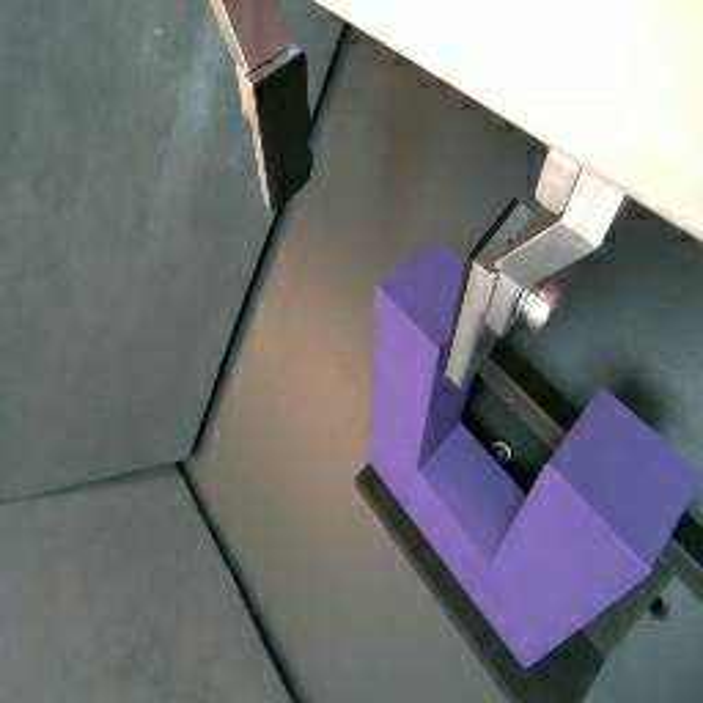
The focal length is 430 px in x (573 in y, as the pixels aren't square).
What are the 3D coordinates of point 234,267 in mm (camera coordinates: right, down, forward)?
(-81, -46, 317)

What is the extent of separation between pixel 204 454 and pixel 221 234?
0.145m

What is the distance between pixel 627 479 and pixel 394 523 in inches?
4.63

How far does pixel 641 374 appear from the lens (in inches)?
7.16

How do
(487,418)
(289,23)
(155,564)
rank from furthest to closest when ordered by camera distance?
(155,564), (289,23), (487,418)

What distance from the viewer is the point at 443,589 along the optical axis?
19.9 cm

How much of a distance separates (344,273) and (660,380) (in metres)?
0.172

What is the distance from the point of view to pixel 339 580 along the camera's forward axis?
11.00 inches

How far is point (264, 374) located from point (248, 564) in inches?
4.46

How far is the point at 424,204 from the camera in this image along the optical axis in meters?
0.243

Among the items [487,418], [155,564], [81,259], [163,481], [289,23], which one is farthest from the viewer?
[163,481]

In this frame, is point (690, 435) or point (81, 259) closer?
point (690, 435)

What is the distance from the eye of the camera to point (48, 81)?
27.8 centimetres

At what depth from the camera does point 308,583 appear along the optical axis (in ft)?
0.970

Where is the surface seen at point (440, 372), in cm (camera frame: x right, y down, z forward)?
(3.4, 0.5, 14.9)

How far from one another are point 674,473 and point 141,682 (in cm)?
34.0

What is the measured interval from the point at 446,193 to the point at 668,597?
0.566ft

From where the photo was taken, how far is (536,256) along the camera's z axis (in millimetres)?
101

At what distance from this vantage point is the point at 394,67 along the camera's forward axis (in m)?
0.254

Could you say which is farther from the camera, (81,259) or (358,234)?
(81,259)

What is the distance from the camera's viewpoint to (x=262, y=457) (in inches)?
12.74

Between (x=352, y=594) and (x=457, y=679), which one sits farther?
(x=352, y=594)

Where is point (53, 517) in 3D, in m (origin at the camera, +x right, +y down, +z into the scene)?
(-0.252, 0.109, 0.369)
